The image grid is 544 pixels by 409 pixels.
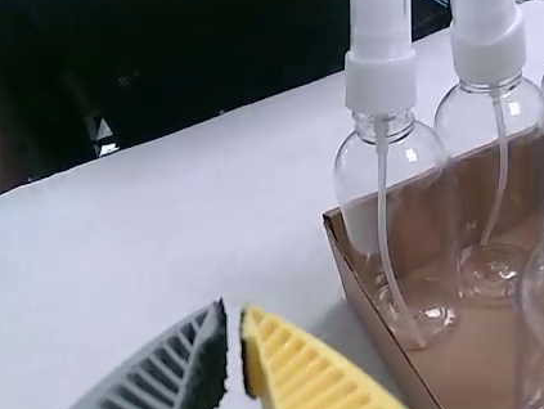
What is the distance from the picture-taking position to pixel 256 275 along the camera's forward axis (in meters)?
0.311

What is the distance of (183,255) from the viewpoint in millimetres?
342

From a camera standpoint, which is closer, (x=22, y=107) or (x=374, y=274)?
(x=374, y=274)

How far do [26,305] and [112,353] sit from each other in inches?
3.26

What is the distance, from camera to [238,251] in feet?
1.085

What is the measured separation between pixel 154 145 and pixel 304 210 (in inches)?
6.59

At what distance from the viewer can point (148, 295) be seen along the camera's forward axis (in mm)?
320

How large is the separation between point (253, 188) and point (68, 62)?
1.080 feet

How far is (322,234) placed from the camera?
325 mm

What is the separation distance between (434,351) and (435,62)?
26.8 cm

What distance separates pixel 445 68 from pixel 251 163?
6.44 inches

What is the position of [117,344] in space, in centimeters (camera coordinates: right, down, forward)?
(-7.9, 7.2, 29.7)

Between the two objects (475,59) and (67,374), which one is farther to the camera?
(67,374)

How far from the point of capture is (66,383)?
0.932 feet

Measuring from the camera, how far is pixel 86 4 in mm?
561

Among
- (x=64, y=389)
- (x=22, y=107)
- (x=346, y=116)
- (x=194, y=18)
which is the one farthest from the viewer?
(x=22, y=107)

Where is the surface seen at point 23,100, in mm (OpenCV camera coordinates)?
(-689, -287, 1612)

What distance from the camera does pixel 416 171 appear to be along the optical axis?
0.208 metres

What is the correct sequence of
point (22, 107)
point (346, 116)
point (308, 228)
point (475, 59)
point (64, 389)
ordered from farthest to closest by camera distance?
point (22, 107) > point (346, 116) > point (308, 228) > point (64, 389) > point (475, 59)

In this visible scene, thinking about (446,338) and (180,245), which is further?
(180,245)

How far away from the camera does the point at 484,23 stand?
18.1 centimetres

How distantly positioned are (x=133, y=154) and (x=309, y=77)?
0.259m

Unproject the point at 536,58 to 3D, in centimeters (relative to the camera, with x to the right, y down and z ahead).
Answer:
(18.6, -10.3, 41.3)
